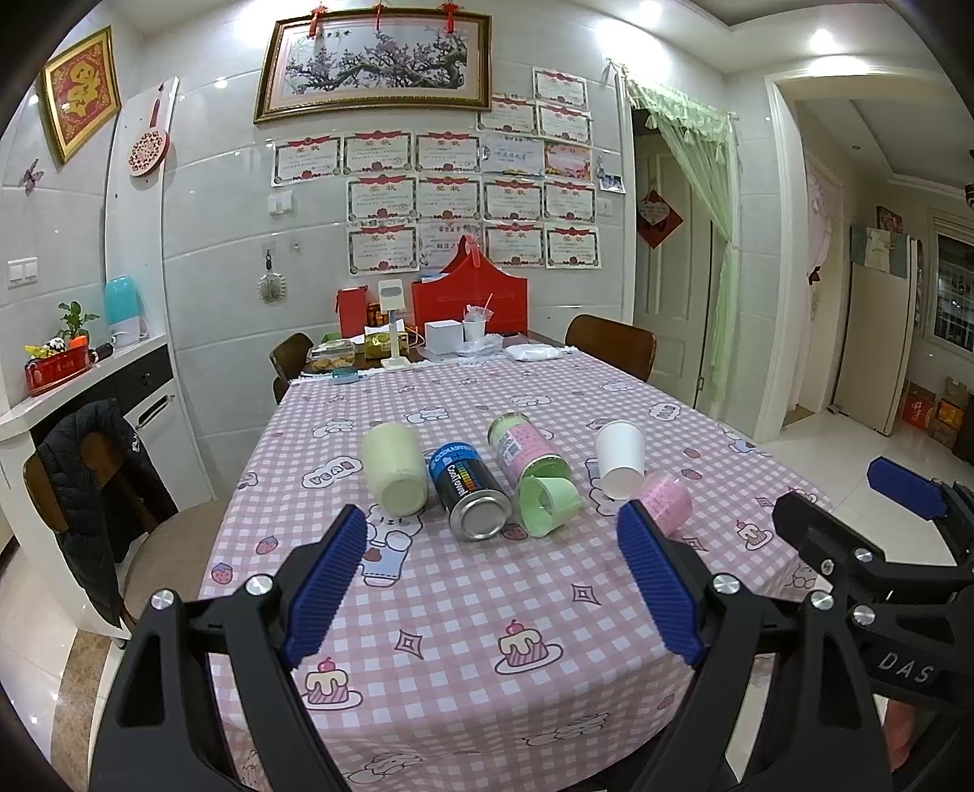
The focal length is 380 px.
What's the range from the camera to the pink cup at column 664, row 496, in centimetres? about 34 centimetres
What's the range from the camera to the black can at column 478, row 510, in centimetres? about 35 centimetres
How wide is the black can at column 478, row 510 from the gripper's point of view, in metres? about 0.06 metres
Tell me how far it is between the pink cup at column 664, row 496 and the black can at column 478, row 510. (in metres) about 0.19 metres
